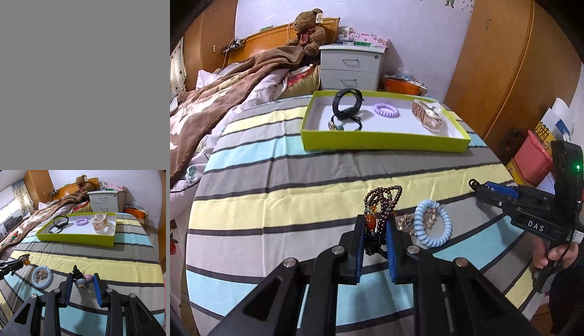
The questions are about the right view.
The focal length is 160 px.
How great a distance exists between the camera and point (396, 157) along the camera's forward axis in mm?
224

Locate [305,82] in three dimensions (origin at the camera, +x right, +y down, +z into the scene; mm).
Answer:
(-409, -563, 750)

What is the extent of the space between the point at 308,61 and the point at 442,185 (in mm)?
1141

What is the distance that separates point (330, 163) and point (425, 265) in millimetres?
167

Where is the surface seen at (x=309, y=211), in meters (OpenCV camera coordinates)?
(-0.067, 0.035, 0.153)

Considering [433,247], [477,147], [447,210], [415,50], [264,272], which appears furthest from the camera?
[415,50]

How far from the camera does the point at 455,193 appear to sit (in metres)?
0.200

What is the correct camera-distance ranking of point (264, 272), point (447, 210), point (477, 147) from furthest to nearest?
point (477, 147) → point (447, 210) → point (264, 272)

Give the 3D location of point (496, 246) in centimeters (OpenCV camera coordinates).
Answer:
(16.2, 9.2, 15.2)

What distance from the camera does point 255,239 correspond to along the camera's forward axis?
0.391 ft

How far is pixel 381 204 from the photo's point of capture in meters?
0.123

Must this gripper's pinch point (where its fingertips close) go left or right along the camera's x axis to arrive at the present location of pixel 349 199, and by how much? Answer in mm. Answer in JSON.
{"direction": "left", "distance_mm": 27}

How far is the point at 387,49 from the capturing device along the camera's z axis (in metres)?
0.952

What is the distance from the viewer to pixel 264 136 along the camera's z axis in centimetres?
21.4

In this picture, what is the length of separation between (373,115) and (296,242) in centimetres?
25.0

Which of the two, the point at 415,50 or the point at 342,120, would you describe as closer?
the point at 342,120

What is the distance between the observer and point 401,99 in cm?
31.7

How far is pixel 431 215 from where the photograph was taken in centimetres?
17.1

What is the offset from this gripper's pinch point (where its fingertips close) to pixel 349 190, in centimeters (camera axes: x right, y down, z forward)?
(-2.8, -2.1, 4.7)

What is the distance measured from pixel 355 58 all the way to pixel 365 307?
3.458 ft

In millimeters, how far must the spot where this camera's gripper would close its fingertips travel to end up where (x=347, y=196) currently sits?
53

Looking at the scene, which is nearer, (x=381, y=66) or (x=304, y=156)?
(x=304, y=156)

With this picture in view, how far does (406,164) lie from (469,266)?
0.170 m

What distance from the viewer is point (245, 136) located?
0.209 meters

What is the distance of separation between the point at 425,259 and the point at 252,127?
1.089 feet

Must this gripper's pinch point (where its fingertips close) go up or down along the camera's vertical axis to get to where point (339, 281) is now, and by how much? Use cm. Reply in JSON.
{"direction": "down", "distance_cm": 1.7}

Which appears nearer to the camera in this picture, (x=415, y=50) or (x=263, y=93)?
(x=263, y=93)
